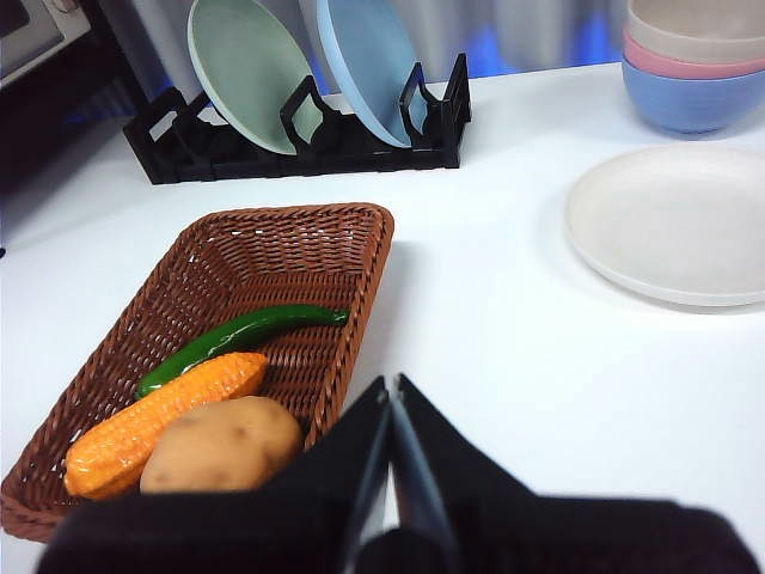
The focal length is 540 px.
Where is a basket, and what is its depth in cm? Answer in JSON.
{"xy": [237, 262], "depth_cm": 49.0}
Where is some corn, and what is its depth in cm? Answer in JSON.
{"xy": [108, 459], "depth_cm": 31.3}
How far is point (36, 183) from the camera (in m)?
0.761
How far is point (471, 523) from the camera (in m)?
0.060
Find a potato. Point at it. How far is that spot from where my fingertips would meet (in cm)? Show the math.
Where the fingertips would meet: pixel (391, 389), depth: about 13.4 cm
Potato: pixel (230, 445), depth: about 29.2 cm
Forward = object depth - fingertip depth = 29.2 - 13.4 = 15.8 cm
Right of the fingertips: about -8.7 cm
Down from the fingertips: about 6.1 cm
Distance = sqrt(forward^2 + right^2 + down^2) = sqrt(15.8^2 + (-8.7)^2 + 6.1^2) = 19.0 cm
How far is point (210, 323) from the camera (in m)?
0.459
